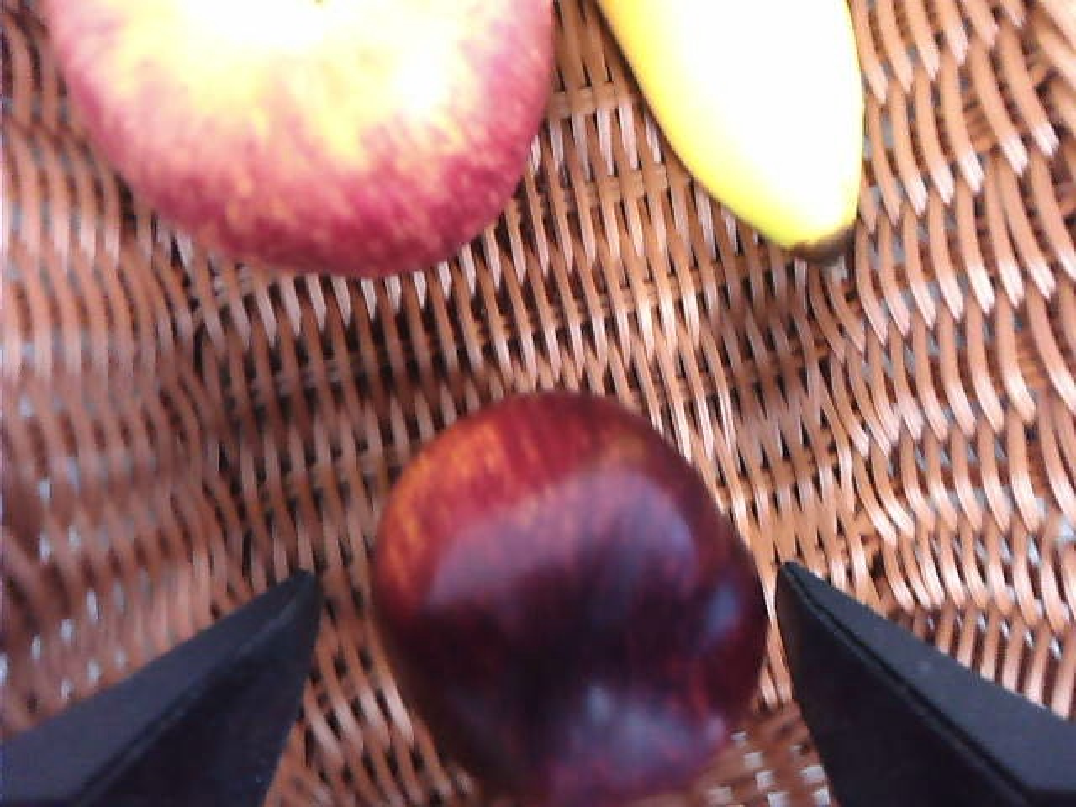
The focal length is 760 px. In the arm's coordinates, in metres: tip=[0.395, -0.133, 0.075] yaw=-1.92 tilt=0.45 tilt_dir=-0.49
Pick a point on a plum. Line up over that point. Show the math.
Plum: pixel (562, 587)
Spot straight below the gripper: (556, 588)
Gap right in the image ≈ -0.001 m
Gap up in the image ≈ 0.004 m
Image right, in the arm's axes = (cos(yaw), sin(yaw)) = (cos(-1.92), sin(-1.92)) = (-0.342, -0.940)
Image up, in the arm's axes = (-sin(yaw), cos(yaw)) = (0.940, -0.342)
Move = gap right × image right + gap up × image up = -0.001 × (-0.342, -0.940) + 0.004 × (0.940, -0.342) = (0.004, 0.000) m
Goal = tip + move = (0.395, -0.133) + (0.004, 0.000) = (0.399, -0.133) m
Distance to move = √(0.004² + 0.000²) = 0.004 m
Lined up before moving (within 0.02 m)? 0.004 < 0.02, so yes
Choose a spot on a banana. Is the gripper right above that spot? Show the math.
Banana: pixel (740, 101)
Spot straight below the gripper: (556, 588)
Gap right in the image ≈ 0.032 m
Gap up in the image ≈ 0.081 m
Image right, in the arm's axes = (cos(yaw), sin(yaw)) = (cos(-1.92), sin(-1.92)) = (-0.342, -0.940)
Image up, in the arm's axes = (-sin(yaw), cos(yaw)) = (0.940, -0.342)
Move = gap right × image right + gap up × image up = 0.032 × (-0.342, -0.940) + 0.081 × (0.940, -0.342) = (0.065, -0.058) m
Goal = tip + move = (0.395, -0.133) + (0.065, -0.058) = (0.460, -0.191) m
Distance to move = √(0.065² + (-0.058)²) = 0.087 m
Lined up (within 0.02 m)? 0.087 ≥ 0.02, so no
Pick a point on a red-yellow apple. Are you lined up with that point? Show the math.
Red-yellow apple: pixel (303, 118)
Spot straight below the gripper: (556, 588)
Gap right in the image ≈ -0.033 m
Gap up in the image ≈ 0.062 m
Image right, in the arm's axes = (cos(yaw), sin(yaw)) = (cos(-1.92), sin(-1.92)) = (-0.342, -0.940)
Image up, in the arm's axes = (-sin(yaw), cos(yaw)) = (0.940, -0.342)
Move = gap right × image right + gap up × image up = -0.033 × (-0.342, -0.940) + 0.062 × (0.940, -0.342) = (0.070, 0.010) m
Goal = tip + move = (0.395, -0.133) + (0.070, 0.010) = (0.465, -0.123) m
Distance to move = √(0.070² + 0.010²) = 0.071 m
Lined up (within 0.02 m)? 0.071 ≥ 0.02, so no
